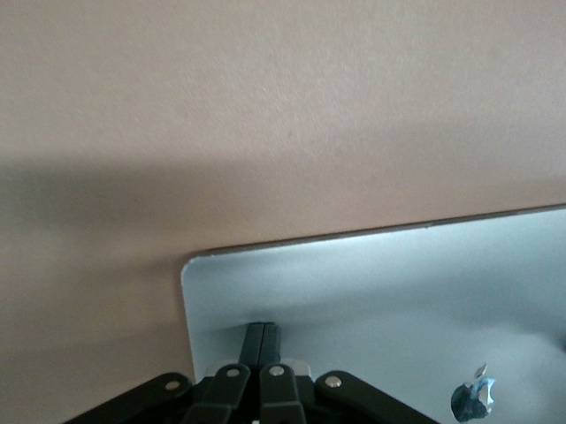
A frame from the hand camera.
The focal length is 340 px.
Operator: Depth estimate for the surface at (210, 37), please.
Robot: roughly 14.2 cm
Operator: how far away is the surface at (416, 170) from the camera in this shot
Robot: roughly 17.7 cm
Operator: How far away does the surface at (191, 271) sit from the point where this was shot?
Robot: roughly 15.6 cm
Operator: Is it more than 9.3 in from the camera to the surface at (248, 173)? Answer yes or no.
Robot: no
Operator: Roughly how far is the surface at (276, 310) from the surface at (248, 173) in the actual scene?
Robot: roughly 6.8 cm
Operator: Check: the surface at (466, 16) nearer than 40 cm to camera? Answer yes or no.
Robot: yes
